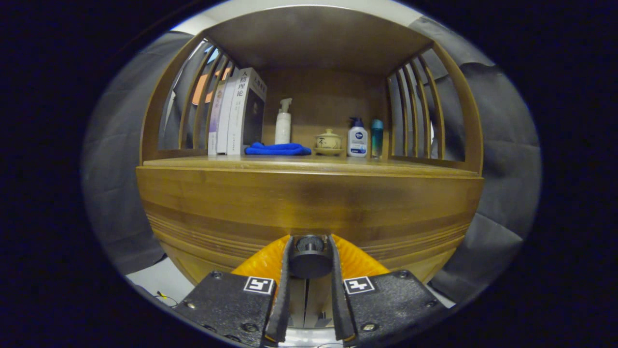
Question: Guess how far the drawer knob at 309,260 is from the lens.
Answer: ~9.7 centimeters

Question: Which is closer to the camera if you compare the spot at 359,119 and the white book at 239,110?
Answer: the white book at 239,110

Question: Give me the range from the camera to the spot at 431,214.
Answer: ~13.4 centimeters

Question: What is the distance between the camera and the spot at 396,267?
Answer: ~14.6 centimeters

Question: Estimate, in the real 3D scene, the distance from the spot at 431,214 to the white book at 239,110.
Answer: ~41.1 centimeters

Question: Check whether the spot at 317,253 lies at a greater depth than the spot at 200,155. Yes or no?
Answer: no

